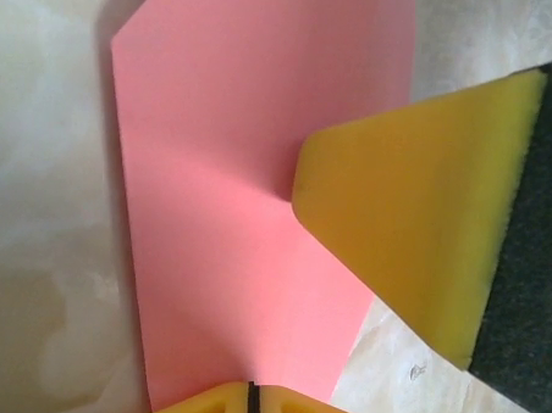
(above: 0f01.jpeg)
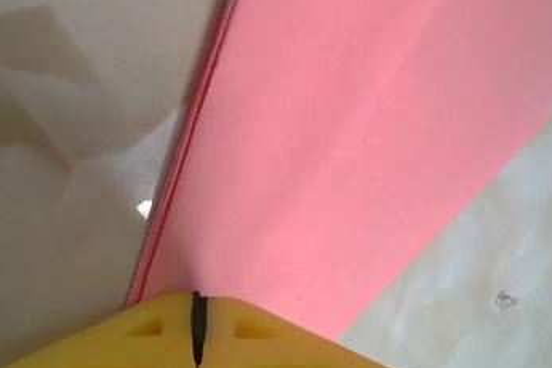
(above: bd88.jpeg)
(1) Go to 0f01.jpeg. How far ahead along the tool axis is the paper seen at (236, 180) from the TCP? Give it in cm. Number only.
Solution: 2.1
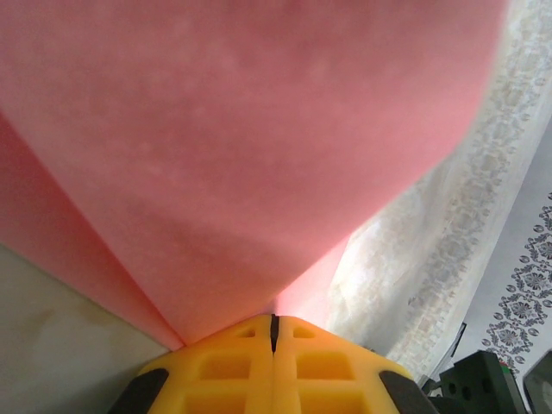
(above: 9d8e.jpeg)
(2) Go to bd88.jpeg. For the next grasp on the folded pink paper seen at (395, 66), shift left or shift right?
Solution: right
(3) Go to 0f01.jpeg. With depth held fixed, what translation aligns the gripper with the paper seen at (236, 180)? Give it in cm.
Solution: left by 0.4, up by 3.9
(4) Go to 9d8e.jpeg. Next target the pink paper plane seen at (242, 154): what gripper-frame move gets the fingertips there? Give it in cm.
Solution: left by 0.6, up by 5.2, back by 0.3
